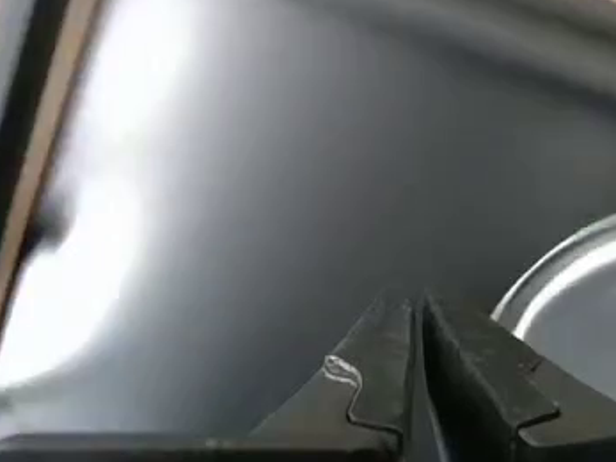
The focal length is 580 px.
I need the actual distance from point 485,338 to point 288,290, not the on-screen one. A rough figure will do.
Straight-line distance, point 485,338 to point 288,290: 10cm.
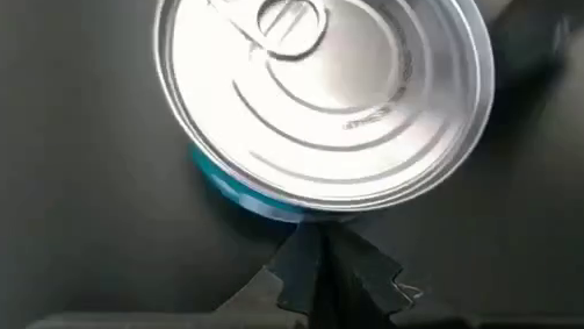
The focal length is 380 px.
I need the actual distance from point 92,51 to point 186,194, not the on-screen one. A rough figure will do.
Straight-line distance, point 92,51 to point 186,194: 6cm.
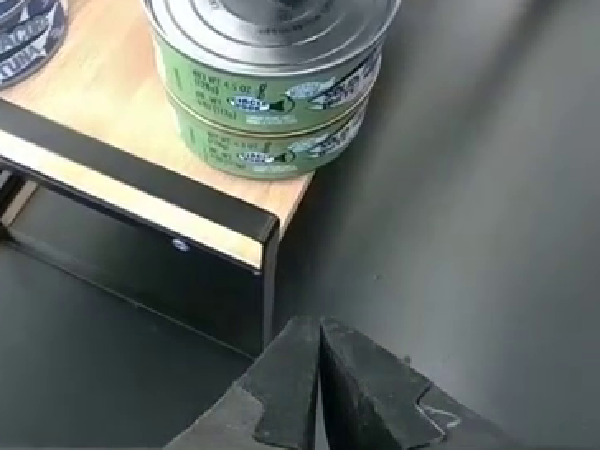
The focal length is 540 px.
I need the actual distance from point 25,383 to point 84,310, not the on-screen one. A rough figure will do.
Straight-line distance, point 25,383 to point 84,310: 6cm.
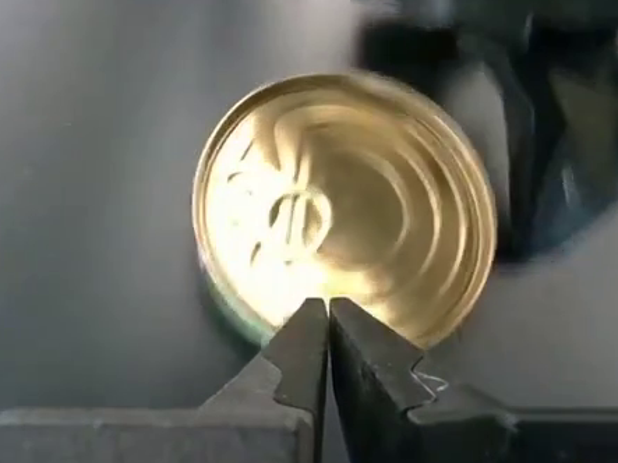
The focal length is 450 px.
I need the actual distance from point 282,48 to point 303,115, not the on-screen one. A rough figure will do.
Straight-line distance, point 282,48 to point 303,115: 6cm.
